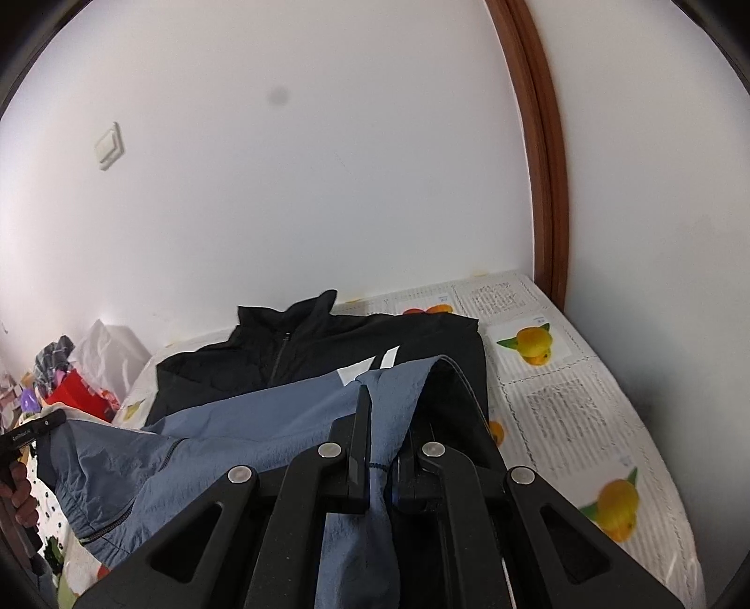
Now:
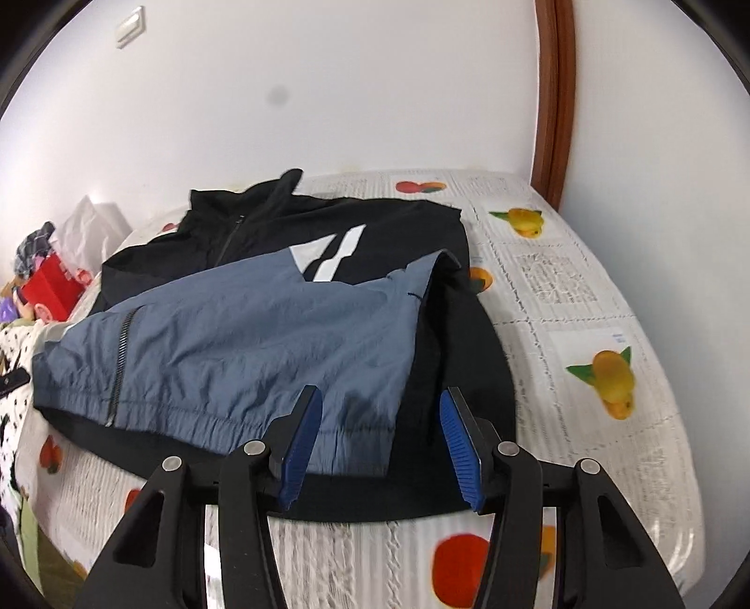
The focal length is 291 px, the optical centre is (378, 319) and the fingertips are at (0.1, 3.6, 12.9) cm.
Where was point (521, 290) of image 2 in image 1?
[532, 437]
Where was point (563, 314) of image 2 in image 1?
[572, 455]
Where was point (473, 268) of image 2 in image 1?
[489, 422]
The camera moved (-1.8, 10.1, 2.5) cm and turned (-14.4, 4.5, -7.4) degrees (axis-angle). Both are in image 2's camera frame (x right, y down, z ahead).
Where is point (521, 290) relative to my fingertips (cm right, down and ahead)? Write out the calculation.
Same point in image 1: (532, 437)
Lens distortion: too large to triangulate
Estimated depth ≈ 26.3 cm
Right of the camera ≈ 14.3 cm
Down from the camera ≈ -2.9 cm
Offset = (right, down, depth) - fingertips = (14.3, -2.9, 26.3) - (0.1, 3.6, 12.9) = (14.2, -6.5, 13.4) cm
If I closed now, would that point be between the fingertips? no
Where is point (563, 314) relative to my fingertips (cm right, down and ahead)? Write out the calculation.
Same point in image 1: (572, 455)
Lens distortion: too large to triangulate
Estimated depth ≈ 23.6 cm
Right of the camera ≈ 17.7 cm
Down from the camera ≈ -0.5 cm
Offset = (right, down, depth) - fingertips = (17.7, -0.5, 23.6) - (0.1, 3.6, 12.9) = (17.6, -4.1, 10.7) cm
If I closed now, would that point be between the fingertips? no
